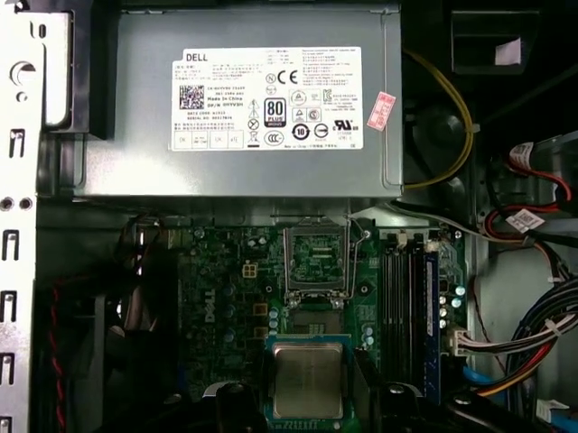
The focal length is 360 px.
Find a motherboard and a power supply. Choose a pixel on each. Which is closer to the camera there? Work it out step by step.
Motherboard: pixel (226, 307), depth ≈ 28.2 cm
Power supply: pixel (243, 98), depth ≈ 14.5 cm
Compare the depths: 14.5 < 28.2
Closer to the camera: power supply
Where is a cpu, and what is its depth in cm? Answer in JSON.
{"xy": [307, 380], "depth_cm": 15.0}
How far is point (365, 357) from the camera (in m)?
0.14
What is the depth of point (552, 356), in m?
0.29
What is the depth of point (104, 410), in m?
0.14
